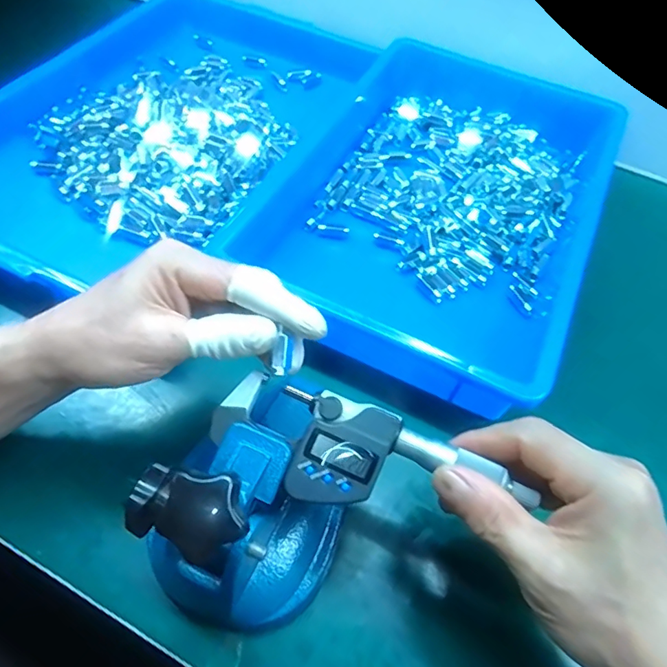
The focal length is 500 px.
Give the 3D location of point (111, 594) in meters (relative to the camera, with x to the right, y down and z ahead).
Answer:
(-0.127, 0.149, 0.289)

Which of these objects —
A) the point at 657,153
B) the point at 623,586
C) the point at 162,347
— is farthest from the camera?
the point at 657,153

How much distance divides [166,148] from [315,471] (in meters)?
0.347

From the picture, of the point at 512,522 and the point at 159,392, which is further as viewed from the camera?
the point at 159,392

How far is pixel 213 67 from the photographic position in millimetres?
568

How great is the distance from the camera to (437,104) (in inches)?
21.42

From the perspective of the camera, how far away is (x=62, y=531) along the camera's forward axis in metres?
0.308

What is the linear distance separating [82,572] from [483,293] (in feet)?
1.132

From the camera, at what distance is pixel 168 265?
0.835 feet

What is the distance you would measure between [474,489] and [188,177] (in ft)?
1.178

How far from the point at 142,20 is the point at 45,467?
0.496 meters

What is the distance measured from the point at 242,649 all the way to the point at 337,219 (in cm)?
33.3

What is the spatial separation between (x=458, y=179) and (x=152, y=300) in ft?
1.129

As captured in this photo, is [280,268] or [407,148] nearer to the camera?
[280,268]

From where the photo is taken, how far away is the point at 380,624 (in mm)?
291

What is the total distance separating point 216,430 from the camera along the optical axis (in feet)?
0.871

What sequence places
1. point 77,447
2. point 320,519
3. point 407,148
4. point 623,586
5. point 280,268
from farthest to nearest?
1. point 407,148
2. point 280,268
3. point 77,447
4. point 320,519
5. point 623,586

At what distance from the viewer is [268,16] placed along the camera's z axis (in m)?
0.596

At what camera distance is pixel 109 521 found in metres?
0.315

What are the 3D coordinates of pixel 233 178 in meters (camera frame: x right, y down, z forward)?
(-0.090, -0.139, 0.452)

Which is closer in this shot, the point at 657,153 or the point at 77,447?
the point at 77,447

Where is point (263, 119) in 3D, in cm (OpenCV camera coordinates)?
(-7.2, -21.8, 51.2)

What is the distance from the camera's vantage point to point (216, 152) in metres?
0.465
